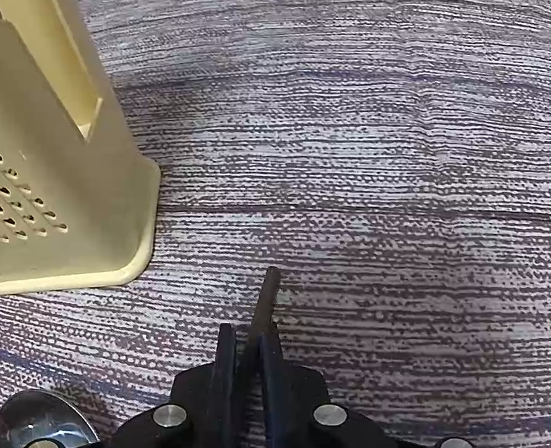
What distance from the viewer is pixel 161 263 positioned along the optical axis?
150mm

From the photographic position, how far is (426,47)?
0.201 meters

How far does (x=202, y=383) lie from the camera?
9.0 cm

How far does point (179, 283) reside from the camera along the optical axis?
0.144m

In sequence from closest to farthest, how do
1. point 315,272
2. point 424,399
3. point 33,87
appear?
1. point 33,87
2. point 424,399
3. point 315,272

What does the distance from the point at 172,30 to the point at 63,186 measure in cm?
18.6

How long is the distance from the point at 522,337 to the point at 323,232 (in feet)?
0.262

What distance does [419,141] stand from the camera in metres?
0.165

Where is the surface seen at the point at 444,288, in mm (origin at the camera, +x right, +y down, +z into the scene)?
(57, 21, 129)

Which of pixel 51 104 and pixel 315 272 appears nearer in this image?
pixel 51 104

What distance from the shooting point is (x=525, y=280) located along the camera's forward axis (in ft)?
0.409

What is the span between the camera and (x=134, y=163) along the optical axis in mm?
152

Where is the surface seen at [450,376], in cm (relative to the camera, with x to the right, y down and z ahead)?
(5.4, 4.6, 11.3)

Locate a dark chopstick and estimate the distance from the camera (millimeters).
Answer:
(266, 298), 136 millimeters

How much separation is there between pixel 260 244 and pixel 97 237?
5.8 cm

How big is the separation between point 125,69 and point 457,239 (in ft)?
0.684

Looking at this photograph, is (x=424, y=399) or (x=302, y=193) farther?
(x=302, y=193)

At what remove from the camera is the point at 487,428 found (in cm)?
10.1
